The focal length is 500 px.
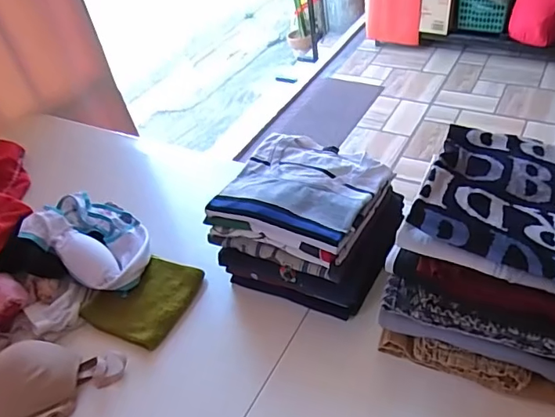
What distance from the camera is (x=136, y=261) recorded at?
0.800 metres

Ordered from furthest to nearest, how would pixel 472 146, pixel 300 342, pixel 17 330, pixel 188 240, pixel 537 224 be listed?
pixel 188 240 → pixel 17 330 → pixel 300 342 → pixel 472 146 → pixel 537 224

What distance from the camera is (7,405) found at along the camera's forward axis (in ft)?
2.152

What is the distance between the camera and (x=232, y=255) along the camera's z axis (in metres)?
0.754

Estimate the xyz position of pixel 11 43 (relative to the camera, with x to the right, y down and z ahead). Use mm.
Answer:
(-618, -384, 1241)

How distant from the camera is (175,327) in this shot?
0.740 m

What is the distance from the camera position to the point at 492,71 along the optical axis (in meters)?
2.569

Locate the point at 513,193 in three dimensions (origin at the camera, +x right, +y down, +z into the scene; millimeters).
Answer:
(280, -17, 569)

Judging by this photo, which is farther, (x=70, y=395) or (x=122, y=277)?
(x=122, y=277)

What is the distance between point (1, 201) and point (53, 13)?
2.066ft

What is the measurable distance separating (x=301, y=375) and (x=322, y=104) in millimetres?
2118

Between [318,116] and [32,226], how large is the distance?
1927 mm

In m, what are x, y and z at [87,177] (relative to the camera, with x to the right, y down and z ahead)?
(-0.448, -0.072, 1.234)

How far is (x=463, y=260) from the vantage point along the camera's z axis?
20.56 inches

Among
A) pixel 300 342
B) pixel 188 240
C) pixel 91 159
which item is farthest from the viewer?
pixel 91 159

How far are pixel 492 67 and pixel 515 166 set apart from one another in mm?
2290

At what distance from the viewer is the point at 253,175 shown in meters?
0.757

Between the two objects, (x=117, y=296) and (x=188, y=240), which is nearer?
(x=117, y=296)

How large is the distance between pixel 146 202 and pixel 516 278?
93.3cm

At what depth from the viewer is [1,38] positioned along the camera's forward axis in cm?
122.2

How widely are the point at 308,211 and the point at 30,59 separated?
964mm

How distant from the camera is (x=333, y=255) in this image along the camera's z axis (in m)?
0.648

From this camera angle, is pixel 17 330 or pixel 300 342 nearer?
pixel 300 342
